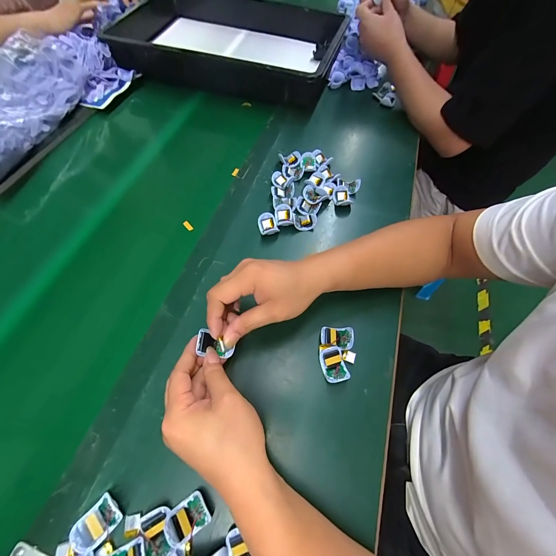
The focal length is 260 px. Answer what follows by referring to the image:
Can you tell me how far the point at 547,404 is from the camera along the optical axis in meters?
0.22

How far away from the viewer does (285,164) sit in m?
0.52

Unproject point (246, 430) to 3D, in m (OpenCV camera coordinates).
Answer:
(-0.028, 0.135, 0.233)

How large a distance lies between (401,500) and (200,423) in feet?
1.10

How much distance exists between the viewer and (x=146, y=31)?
861 millimetres

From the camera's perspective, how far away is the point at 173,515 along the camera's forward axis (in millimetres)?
262

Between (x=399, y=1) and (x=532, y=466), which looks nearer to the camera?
(x=532, y=466)

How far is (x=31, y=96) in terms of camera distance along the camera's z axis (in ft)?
2.02

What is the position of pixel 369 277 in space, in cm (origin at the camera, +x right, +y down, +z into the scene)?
(12.2, -0.1, 35.1)

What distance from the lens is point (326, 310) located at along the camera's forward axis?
1.242ft

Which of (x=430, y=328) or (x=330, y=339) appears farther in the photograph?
(x=430, y=328)

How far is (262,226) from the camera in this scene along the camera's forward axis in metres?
0.45

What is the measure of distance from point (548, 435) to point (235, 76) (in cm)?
76.3

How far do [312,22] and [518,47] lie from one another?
0.50 meters

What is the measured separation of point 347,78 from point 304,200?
43.2 centimetres

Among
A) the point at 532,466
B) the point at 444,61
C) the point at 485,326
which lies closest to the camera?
the point at 532,466

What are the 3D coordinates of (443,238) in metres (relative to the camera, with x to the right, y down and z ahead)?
(0.221, -0.053, 0.353)

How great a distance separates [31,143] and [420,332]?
1.42 m

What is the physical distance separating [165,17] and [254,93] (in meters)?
0.54

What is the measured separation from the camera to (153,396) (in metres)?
0.32

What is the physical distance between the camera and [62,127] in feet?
1.91

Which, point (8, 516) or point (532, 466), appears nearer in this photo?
point (532, 466)

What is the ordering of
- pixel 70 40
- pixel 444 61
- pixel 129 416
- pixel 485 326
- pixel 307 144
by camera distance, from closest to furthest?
pixel 129 416 → pixel 307 144 → pixel 70 40 → pixel 444 61 → pixel 485 326
